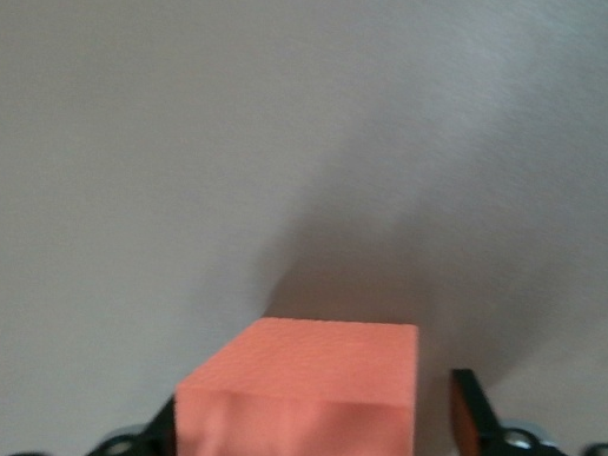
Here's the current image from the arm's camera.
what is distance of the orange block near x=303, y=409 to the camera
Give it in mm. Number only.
106

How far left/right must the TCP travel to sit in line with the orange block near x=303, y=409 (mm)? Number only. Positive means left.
+3

